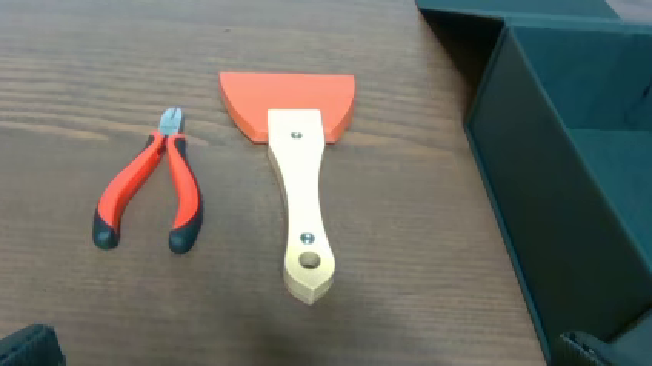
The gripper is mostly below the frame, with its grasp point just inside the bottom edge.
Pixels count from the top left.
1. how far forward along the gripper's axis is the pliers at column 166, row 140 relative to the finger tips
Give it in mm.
208 mm
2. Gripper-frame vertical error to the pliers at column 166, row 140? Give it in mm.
39 mm down
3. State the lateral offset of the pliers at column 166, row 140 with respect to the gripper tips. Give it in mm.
85 mm left
